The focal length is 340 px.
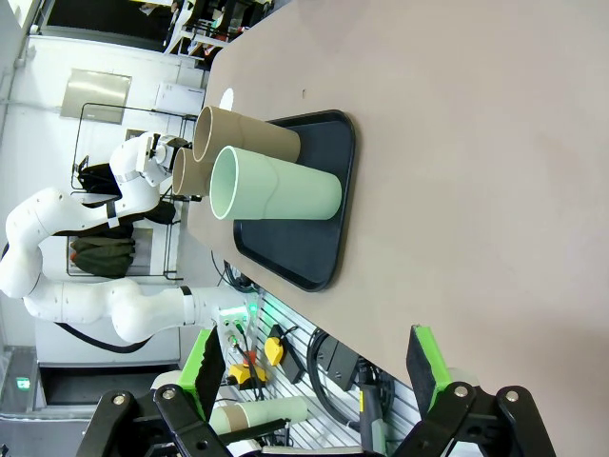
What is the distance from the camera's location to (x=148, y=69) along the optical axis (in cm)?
358.3

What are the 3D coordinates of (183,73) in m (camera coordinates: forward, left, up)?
(3.819, 1.534, 2.073)

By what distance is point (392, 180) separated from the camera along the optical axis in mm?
393

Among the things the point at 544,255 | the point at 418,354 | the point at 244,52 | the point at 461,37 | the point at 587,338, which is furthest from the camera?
the point at 244,52

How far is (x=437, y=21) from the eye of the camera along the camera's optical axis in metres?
0.329

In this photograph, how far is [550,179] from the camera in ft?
0.789

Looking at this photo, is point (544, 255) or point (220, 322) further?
point (220, 322)

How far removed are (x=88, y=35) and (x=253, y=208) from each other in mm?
4261

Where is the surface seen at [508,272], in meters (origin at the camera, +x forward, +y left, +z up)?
(0.273, -0.183, -0.031)

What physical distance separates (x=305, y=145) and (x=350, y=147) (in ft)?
0.398

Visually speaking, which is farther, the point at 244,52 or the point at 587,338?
the point at 244,52

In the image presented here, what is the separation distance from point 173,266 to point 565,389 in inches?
177.70

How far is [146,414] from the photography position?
0.091m

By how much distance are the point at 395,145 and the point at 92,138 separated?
4.173m

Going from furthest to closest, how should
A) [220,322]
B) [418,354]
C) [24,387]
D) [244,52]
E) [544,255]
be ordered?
[24,387], [220,322], [244,52], [544,255], [418,354]

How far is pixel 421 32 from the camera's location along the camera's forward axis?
0.351 meters

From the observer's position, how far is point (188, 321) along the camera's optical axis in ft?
3.012

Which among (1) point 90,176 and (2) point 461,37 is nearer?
(2) point 461,37

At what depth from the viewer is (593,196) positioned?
20.8 centimetres

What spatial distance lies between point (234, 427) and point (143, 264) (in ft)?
12.911

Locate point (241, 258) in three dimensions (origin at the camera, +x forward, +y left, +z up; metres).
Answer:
(0.721, 0.135, -0.042)

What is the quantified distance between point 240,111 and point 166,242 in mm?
3778

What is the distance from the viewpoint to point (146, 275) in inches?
162.31
